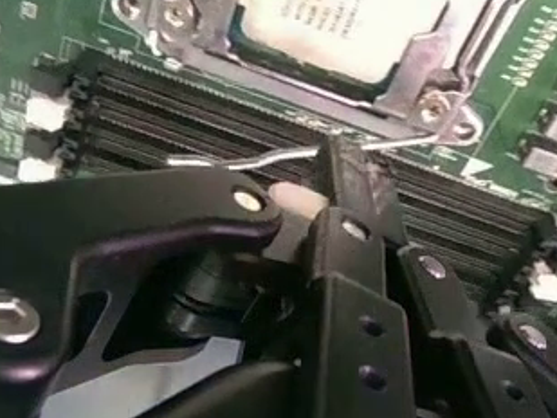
How far is the point at (316, 355) away from the point at (22, 62)?
1) 6.0 in
2) 3.0 in
1
What distance is the point at (87, 35) from the camera at?
1) 3.1 in
2) 4.9 in
3) 7.6 in
4) 2.0 in
3
Which has the larger distance to the camera, the point at (538, 350) or the point at (401, 368)?
1) the point at (401, 368)
2) the point at (538, 350)
2
